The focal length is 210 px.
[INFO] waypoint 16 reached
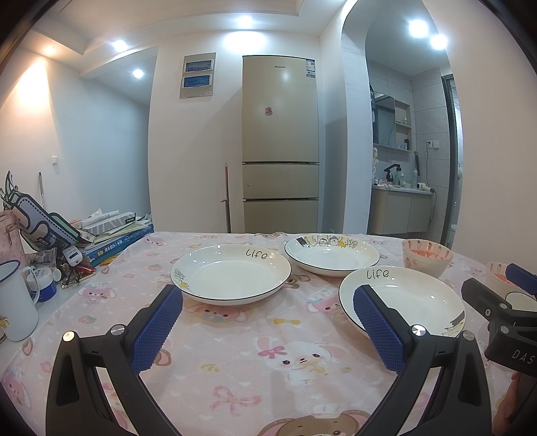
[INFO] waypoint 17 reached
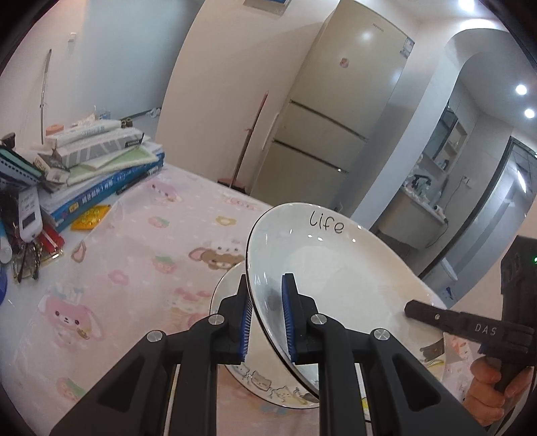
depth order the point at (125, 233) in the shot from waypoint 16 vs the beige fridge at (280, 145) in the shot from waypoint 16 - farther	beige fridge at (280, 145) in the shot from waypoint 16
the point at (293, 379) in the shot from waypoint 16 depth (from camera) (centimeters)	16.1
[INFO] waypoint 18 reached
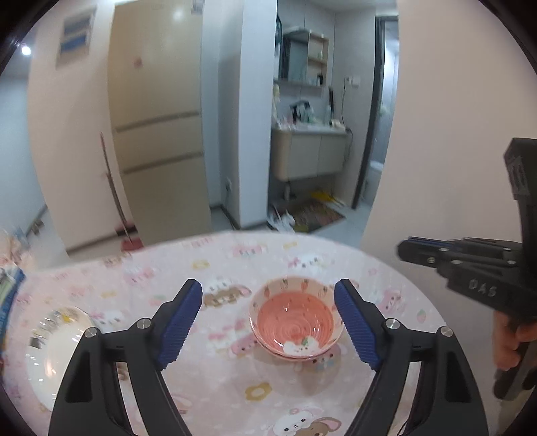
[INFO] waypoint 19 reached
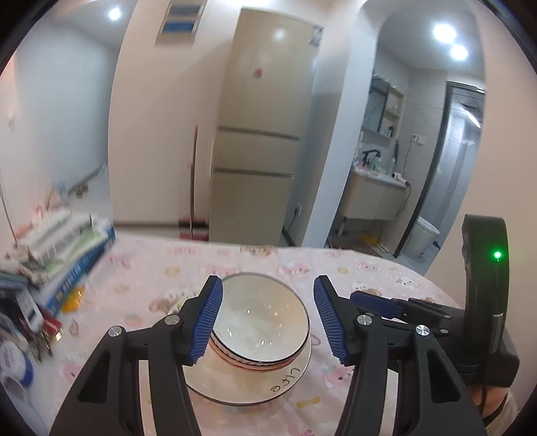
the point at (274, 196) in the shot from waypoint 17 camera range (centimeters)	130.1
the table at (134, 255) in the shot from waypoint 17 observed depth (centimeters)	22.1
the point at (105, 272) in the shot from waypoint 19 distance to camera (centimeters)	32.0
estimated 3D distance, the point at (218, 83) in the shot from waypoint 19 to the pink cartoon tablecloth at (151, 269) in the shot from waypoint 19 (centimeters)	148.4
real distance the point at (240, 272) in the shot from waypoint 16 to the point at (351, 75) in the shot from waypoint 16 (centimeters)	173.4
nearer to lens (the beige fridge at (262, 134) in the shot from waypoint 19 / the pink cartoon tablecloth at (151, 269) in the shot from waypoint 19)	pink cartoon tablecloth
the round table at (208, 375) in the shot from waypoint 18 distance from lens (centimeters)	22.2
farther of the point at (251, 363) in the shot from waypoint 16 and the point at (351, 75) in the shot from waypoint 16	point at (351, 75) in the shot from waypoint 16
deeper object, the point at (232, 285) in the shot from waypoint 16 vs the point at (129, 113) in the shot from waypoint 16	point at (129, 113) in the shot from waypoint 16
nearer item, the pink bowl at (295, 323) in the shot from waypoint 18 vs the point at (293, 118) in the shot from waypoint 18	pink bowl at (295, 323) in the shot from waypoint 18
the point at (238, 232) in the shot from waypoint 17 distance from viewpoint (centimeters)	34.5
